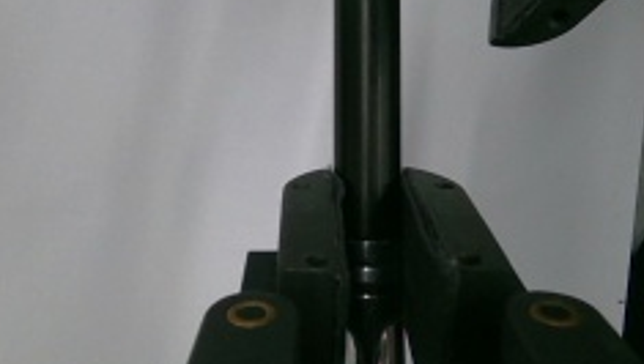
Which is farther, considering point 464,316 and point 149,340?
point 149,340

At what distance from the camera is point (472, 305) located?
0.235 ft

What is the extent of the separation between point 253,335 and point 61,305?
5.96 inches

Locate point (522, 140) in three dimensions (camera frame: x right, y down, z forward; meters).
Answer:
(0.071, -0.015, 0.214)

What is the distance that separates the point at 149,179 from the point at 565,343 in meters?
0.165

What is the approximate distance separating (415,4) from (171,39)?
9.1 cm

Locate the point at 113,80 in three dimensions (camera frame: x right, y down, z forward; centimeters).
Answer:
(-7.4, -3.6, 21.0)

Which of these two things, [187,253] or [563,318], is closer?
[563,318]

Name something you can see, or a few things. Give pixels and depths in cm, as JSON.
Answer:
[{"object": "slim black pen", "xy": [365, 23], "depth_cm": 8.9}]

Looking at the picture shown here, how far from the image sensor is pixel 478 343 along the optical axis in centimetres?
7.3

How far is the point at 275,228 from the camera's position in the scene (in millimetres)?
201

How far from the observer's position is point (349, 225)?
91 millimetres

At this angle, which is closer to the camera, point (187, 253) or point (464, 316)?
point (464, 316)

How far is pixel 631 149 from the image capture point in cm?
21.7

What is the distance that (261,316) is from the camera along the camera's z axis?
6.9 centimetres

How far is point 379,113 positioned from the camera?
0.089 meters

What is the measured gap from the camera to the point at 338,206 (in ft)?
0.282

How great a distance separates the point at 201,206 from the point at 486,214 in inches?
3.86
